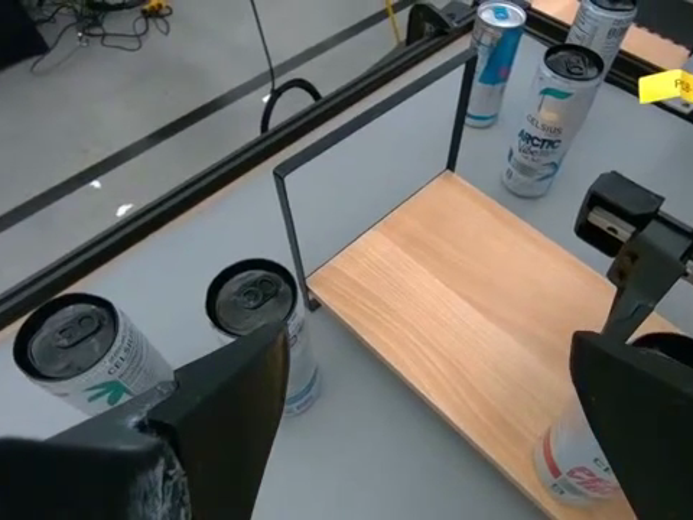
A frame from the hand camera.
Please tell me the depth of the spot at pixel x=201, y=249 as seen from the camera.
Approx. 19 inches.
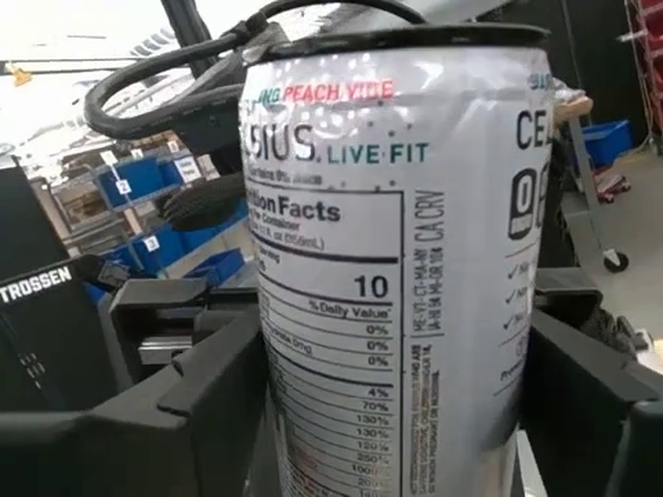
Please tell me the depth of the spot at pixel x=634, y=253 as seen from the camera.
Approx. 104 inches.
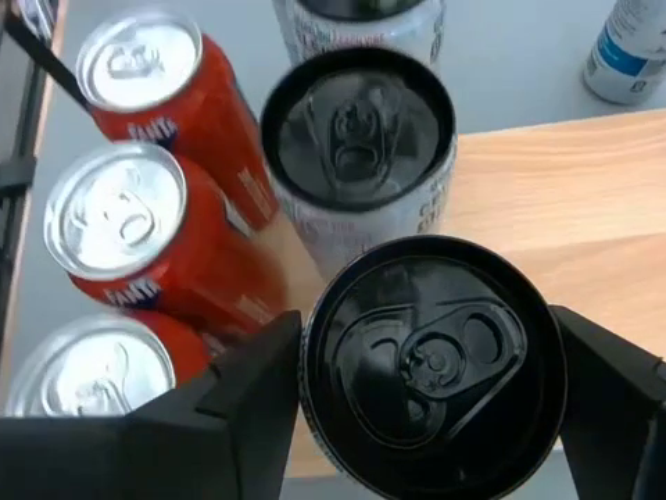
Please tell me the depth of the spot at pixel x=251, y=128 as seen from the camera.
Approx. 9 inches.
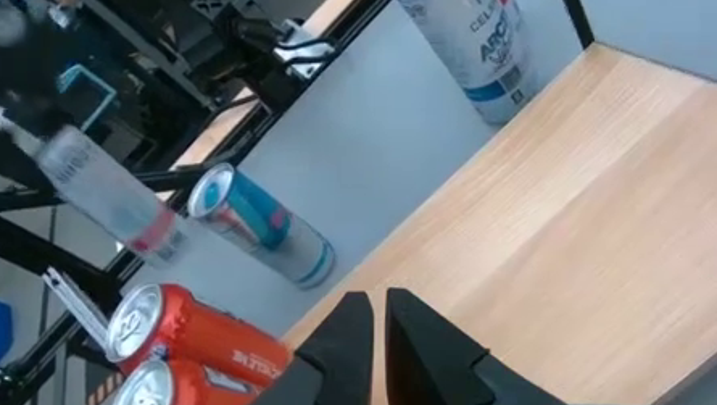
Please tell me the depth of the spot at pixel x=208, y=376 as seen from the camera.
Approx. 11 inches.
